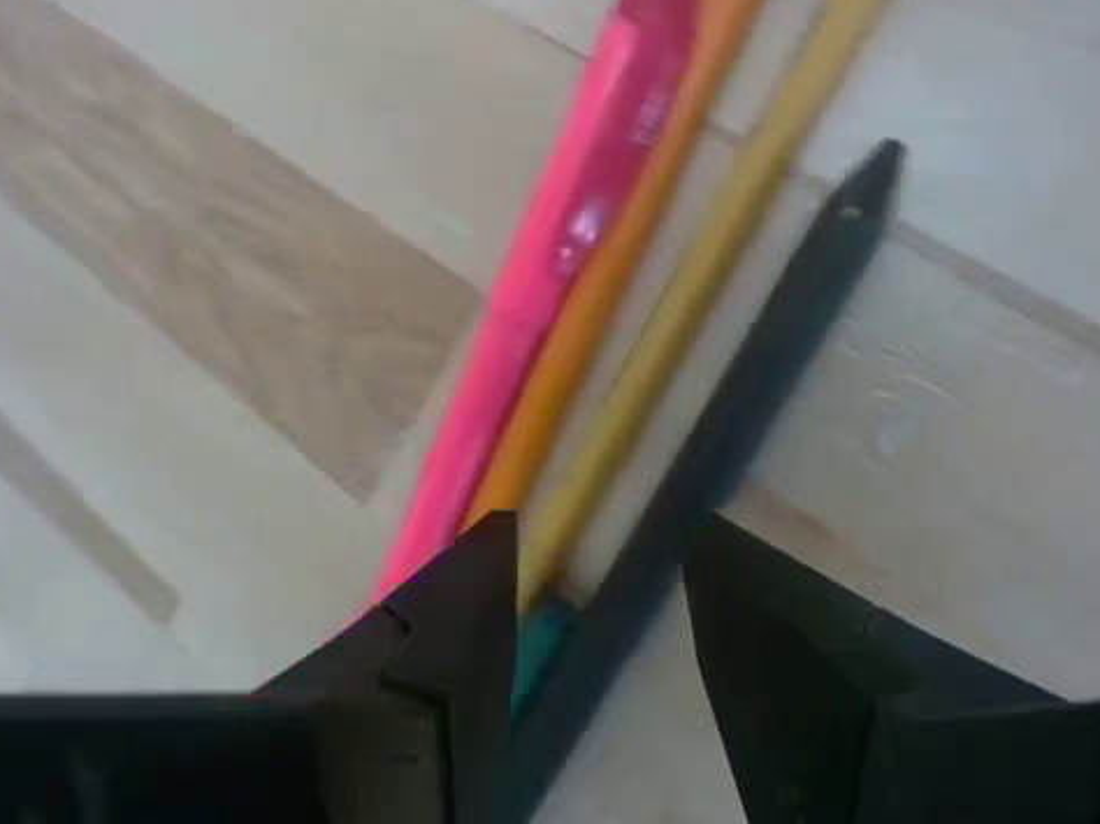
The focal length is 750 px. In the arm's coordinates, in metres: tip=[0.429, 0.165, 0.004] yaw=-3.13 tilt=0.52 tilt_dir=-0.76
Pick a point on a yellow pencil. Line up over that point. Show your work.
Yellow pencil: at (757, 172)
Spot straight below the gripper: (629, 523)
Error right in the image ≈ 0.021 m
Error up in the image ≈ 0.055 m
Image right, in the arm's axes = (cos(yaw), sin(yaw)) = (cos(-3.13), sin(-3.13)) = (-1.000, -0.012)
Image up, in the arm's axes = (-sin(yaw), cos(yaw)) = (0.012, -1.000)
Move = error right × image right + error up × image up = 0.021 × (-1.000, -0.012) + 0.055 × (0.012, -1.000) = (-0.020, -0.055) m
Goal = tip + move = (0.429, 0.165) + (-0.020, -0.055) = (0.409, 0.110) m
Distance to move = √((-0.020)² + (-0.055)²) = 0.059 m
Lined up already (within 0.02 m)? 0.059 ≥ 0.02, so no
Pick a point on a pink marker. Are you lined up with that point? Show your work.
Pink marker: at (646, 42)
Spot straight below the gripper: (629, 523)
Error right in the image ≈ 0.004 m
Error up in the image ≈ 0.077 m
Image right, in the arm's axes = (cos(yaw), sin(yaw)) = (cos(-3.13), sin(-3.13)) = (-1.000, -0.012)
Image up, in the arm's axes = (-sin(yaw), cos(yaw)) = (0.012, -1.000)
Move = error right × image right + error up × image up = 0.004 × (-1.000, -0.012) + 0.077 × (0.012, -1.000) = (-0.003, -0.077) m
Goal = tip + move = (0.429, 0.165) + (-0.003, -0.077) = (0.426, 0.088) m
Distance to move = √((-0.003)² + (-0.077)²) = 0.077 m
Lined up (within 0.02 m)? 0.077 ≥ 0.02, so no
